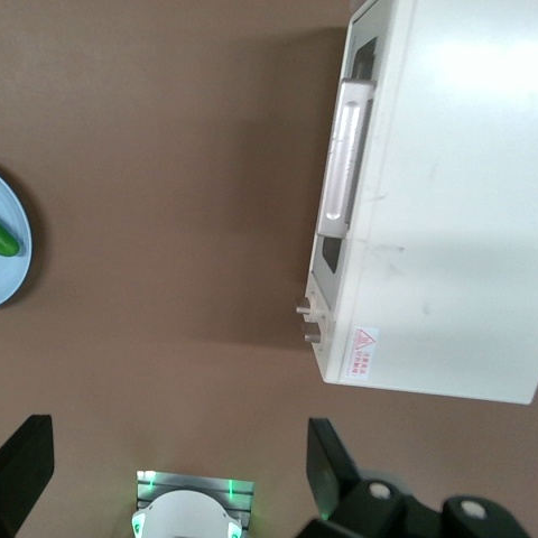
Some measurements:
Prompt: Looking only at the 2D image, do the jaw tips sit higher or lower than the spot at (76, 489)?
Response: The jaw tips are higher in the 2D image.

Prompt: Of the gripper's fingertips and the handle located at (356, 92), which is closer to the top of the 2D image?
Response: The handle located at (356, 92) is nearer the top of the 2D image than the gripper's fingertips.

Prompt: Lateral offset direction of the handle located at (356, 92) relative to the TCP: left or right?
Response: Hmm, right.

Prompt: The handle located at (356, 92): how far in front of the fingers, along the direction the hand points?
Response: About 223 mm.

